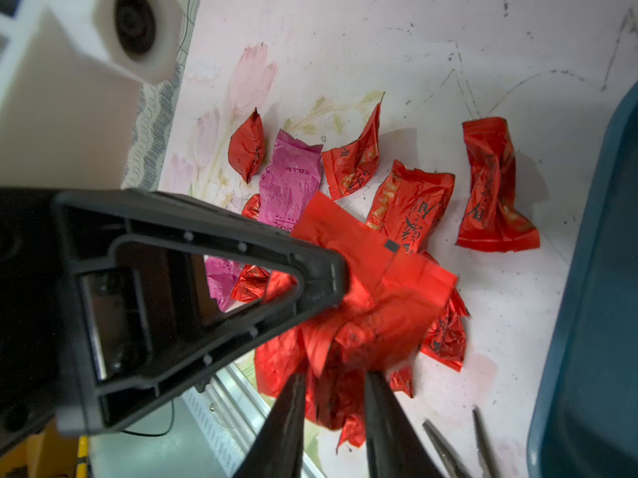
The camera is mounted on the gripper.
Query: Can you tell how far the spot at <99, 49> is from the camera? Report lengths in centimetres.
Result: Approx. 8.5 centimetres.
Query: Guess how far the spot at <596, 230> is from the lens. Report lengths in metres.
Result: Approx. 0.123 metres.
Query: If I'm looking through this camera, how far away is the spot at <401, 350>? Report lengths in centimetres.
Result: Approx. 9.1 centimetres.
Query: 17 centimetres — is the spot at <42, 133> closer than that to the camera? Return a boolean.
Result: True
